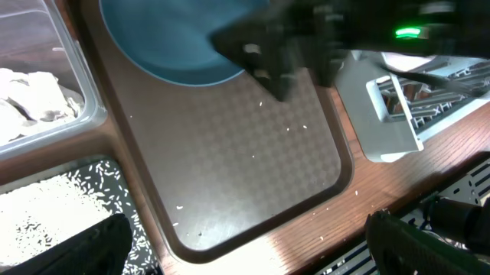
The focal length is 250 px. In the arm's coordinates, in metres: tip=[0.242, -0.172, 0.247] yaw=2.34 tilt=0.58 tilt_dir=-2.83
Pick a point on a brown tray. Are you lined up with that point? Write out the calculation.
Brown tray: at (242, 153)
Where the gripper would land: (193, 172)
Gap right in the picture ≈ 0.068 m
Gap up in the picture ≈ 0.026 m
Picture right, in the arm's axes = (cos(yaw), sin(yaw)) = (cos(2.34), sin(2.34)) = (-0.696, 0.718)
Picture up, in the arm's axes = (-sin(yaw), cos(yaw)) = (-0.718, -0.696)
Move = gap right × picture right + gap up × picture up = 0.068 × (-0.696, 0.718) + 0.026 × (-0.718, -0.696) = (-0.066, 0.031) m
Goal = tip + move = (0.242, -0.172) + (-0.066, 0.031) = (0.176, -0.141) m
Length of the move = √((-0.066)² + 0.031²) = 0.073 m
Lined up (within 0.02 m)? 0.073 ≥ 0.02, so no
